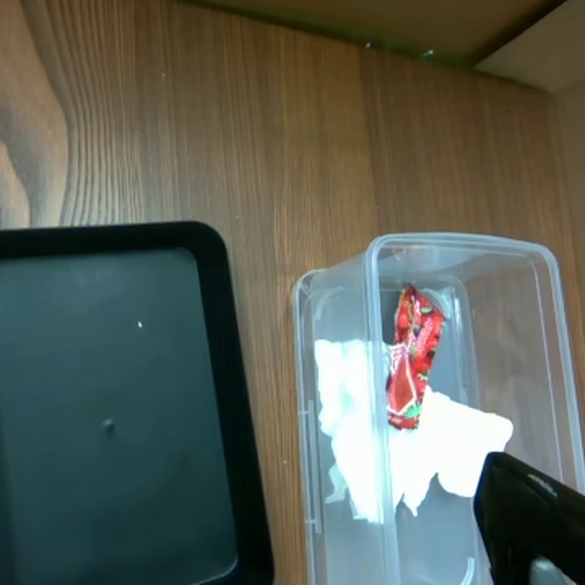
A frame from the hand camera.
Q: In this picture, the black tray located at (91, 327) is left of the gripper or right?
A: left
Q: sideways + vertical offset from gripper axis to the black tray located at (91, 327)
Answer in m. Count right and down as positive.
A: [-0.095, 0.117]
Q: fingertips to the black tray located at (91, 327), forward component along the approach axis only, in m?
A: 0.258
